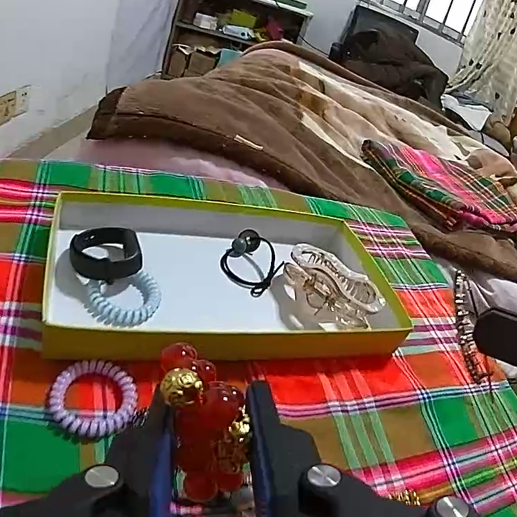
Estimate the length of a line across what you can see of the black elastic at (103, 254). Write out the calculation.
Actual size ≈ 5.3 cm
Edges: (69, 254), (141, 254)
Apparent size = 141 - 69 = 72 px
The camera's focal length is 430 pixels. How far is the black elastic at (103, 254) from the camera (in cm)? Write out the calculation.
Depth = focal length · actual size / apparent size = 430 · 5.3 / 72 = 31.7 cm
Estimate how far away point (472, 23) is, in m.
1.92
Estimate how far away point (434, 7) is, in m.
1.97
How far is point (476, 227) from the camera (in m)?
0.72
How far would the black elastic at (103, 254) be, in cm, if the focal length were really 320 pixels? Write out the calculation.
Depth = focal length · actual size / apparent size = 320 · 5.3 / 72 = 23.6 cm
